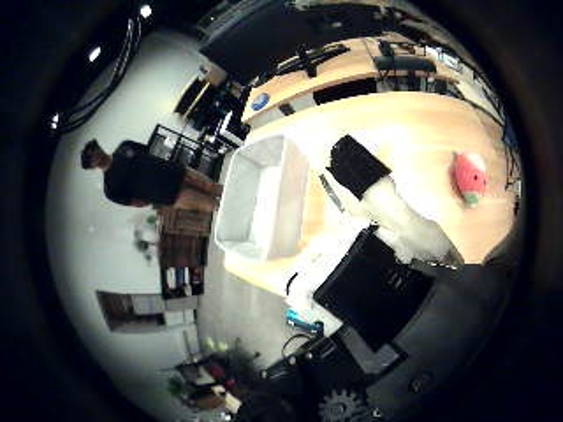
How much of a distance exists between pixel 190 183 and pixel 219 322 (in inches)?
89.44

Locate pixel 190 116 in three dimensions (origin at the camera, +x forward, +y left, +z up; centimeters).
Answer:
(198.8, 180.2, 183.4)

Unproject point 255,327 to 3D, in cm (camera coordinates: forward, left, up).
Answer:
(126.2, 30.4, -149.3)

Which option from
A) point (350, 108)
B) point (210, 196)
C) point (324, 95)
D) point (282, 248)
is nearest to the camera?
point (282, 248)

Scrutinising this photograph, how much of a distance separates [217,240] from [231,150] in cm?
247.0

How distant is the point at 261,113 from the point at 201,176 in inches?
34.74

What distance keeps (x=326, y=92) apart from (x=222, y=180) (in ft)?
7.08

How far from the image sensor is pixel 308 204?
1.381 feet

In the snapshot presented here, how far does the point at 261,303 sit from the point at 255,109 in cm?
177.3

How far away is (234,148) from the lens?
2.30 metres

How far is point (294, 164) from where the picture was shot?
0.36m

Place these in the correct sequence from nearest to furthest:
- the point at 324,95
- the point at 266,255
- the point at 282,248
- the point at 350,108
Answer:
the point at 266,255 < the point at 282,248 < the point at 350,108 < the point at 324,95

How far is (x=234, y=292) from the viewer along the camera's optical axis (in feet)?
5.13

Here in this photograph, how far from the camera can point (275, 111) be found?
195.1 cm

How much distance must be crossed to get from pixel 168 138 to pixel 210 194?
1.66 meters

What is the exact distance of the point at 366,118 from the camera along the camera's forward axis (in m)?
0.35

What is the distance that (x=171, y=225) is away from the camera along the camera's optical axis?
1.70m

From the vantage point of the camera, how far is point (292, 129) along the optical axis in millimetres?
528

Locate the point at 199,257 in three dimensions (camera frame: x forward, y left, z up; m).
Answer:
(2.068, 1.453, -0.897)

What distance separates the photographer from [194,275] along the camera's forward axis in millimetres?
1969

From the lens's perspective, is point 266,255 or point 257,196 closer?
point 266,255

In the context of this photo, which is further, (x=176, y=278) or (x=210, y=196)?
(x=176, y=278)

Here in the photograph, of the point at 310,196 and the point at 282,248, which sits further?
the point at 310,196
